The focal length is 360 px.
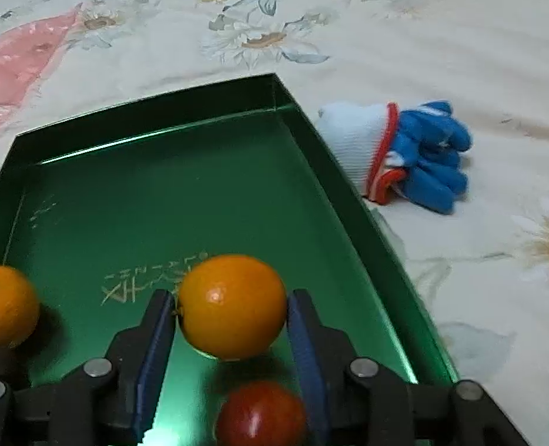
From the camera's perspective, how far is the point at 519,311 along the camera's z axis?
0.160m

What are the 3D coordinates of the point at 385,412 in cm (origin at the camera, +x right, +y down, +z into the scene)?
(2.4, 4.0, 6.6)

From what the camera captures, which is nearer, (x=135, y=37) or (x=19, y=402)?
(x=19, y=402)

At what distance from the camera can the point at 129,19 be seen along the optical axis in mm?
444

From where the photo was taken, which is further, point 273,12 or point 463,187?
point 273,12

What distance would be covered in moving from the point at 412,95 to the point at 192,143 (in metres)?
0.192

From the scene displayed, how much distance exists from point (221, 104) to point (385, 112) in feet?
0.427

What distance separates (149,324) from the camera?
0.097 m

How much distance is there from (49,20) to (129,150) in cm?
40.4

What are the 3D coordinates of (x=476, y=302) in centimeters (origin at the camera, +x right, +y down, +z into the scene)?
(10.8, 4.3, 16.7)

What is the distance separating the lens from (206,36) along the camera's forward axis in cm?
38.4

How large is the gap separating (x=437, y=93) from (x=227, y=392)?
0.285 metres

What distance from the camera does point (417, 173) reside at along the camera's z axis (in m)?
0.210

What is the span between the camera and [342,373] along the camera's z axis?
0.083 meters

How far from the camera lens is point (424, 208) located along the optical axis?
0.717 feet

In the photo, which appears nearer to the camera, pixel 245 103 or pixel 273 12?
pixel 245 103

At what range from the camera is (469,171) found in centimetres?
23.3
